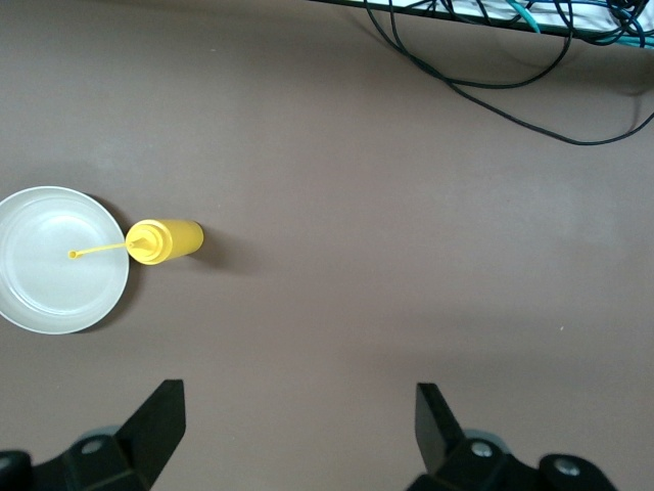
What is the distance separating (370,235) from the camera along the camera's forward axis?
22.29 inches

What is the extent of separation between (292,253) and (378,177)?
0.533ft

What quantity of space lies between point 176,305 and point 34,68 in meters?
0.374

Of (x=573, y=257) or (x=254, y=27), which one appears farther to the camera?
(x=573, y=257)

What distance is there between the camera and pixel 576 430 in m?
0.599

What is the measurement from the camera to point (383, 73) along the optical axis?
0.555m

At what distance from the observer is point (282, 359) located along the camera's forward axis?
570mm

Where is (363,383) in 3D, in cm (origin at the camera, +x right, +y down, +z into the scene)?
(4.9, 19.9, 57.8)

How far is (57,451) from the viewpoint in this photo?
562 mm

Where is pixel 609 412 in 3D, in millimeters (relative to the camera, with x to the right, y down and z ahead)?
(429, 254, 600)

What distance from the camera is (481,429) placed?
1.941 ft

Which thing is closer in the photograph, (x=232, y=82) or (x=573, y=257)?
(x=232, y=82)

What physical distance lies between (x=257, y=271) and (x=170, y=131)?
0.749ft

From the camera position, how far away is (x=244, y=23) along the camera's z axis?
1.777 feet

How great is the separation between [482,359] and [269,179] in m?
0.409

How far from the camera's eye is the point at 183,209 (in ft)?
1.809

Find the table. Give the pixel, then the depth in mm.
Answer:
(296, 429), 578 mm
